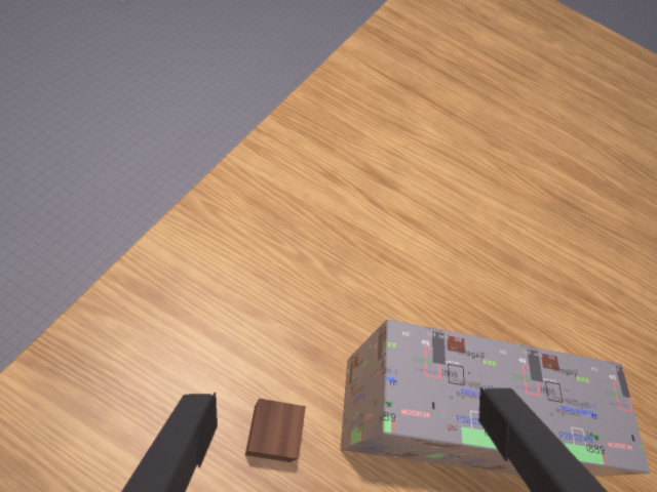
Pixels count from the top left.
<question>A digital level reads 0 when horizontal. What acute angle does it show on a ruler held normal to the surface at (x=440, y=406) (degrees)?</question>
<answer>Approximately 90°.</answer>
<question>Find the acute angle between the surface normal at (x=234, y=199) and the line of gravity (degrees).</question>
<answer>Approximately 0°.</answer>
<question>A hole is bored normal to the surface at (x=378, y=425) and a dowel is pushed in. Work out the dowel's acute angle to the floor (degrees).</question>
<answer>Approximately 0°.</answer>
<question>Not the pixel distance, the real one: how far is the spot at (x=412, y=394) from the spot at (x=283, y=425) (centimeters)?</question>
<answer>Approximately 9 cm.</answer>
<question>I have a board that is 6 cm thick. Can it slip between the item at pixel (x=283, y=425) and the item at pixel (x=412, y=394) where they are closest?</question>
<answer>No.</answer>
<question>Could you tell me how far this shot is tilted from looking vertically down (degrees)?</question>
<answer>Approximately 33°.</answer>
